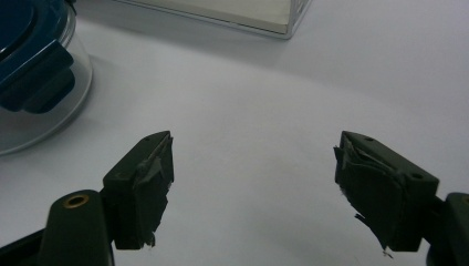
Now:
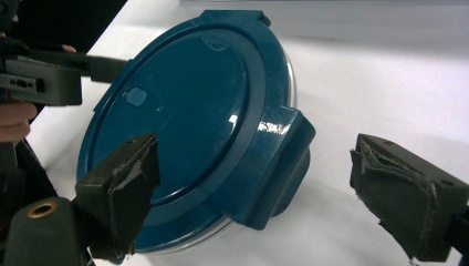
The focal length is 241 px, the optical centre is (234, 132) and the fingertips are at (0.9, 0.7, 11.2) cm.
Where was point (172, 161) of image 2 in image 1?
out of view
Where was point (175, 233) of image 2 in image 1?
out of view
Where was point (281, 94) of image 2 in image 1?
[55, 24]
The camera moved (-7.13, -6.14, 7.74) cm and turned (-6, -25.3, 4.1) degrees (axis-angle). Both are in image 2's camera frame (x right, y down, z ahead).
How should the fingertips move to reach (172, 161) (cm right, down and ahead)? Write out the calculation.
Match in image 1: out of view, so can't triangulate
Depth by eye ≈ 11.7 cm
Right of the camera = (x - centre x) · depth / focal length = (172 - 234) · 11.7 / 241 = -3.0 cm
Down from the camera = (y - centre y) · depth / focal length = (161 - 132) · 11.7 / 241 = 1.4 cm
From the fingertips = (right, down, depth) - fingertips = (-3.0, 1.4, 11.7) - (0.9, 0.7, 11.2) = (-3.9, 0.7, 0.5) cm
Would closing now pinch that exact spot? maybe
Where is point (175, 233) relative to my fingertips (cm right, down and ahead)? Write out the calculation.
Match in image 1: out of view, so can't triangulate
Depth by eye ≈ 10.3 cm
Right of the camera = (x - centre x) · depth / focal length = (175 - 234) · 10.3 / 241 = -2.5 cm
Down from the camera = (y - centre y) · depth / focal length = (233 - 132) · 10.3 / 241 = 4.3 cm
From the fingertips = (right, down, depth) - fingertips = (-2.5, 4.3, 10.3) - (0.9, 0.7, 11.2) = (-3.4, 3.6, -0.9) cm
Would closing now pinch that exact spot? no
